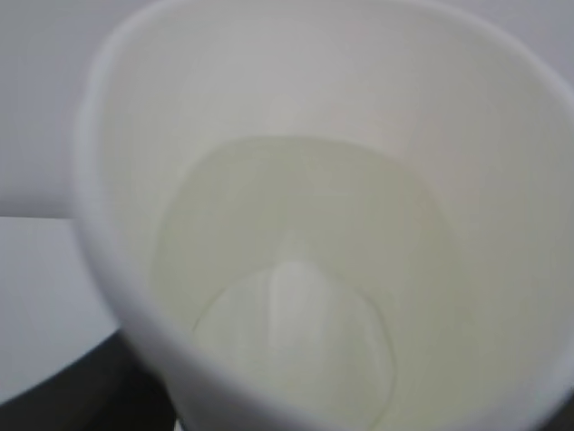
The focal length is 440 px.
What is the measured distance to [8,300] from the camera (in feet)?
0.817

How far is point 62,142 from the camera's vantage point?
0.290 metres

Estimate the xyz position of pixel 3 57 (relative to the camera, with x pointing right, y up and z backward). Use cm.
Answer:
(-15.9, 8.9, -25.0)

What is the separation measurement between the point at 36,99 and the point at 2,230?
0.091 metres

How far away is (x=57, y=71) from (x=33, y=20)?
1.15 inches

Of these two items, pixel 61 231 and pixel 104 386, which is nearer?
pixel 104 386

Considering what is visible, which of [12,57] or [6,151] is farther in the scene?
[6,151]

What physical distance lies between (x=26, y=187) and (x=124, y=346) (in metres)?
0.274

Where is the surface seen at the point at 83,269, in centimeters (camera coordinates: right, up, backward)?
(-12.2, -3.3, -27.2)

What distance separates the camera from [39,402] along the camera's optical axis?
70mm

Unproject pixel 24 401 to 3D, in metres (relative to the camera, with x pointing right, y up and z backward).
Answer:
(-0.040, -0.029, -0.070)

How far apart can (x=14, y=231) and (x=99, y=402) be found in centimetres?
27.1

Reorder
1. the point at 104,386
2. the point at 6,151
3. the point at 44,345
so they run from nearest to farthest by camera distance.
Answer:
1. the point at 104,386
2. the point at 44,345
3. the point at 6,151

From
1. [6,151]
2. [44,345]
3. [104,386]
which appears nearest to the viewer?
[104,386]

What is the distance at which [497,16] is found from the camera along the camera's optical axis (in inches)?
9.55

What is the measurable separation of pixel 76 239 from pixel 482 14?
28.0 cm

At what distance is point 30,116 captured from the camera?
27.6cm

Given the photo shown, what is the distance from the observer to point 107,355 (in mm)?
85

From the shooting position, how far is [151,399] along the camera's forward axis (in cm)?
8.8

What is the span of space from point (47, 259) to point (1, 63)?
11.6cm

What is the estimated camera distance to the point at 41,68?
0.836ft

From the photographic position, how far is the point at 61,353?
0.740 ft
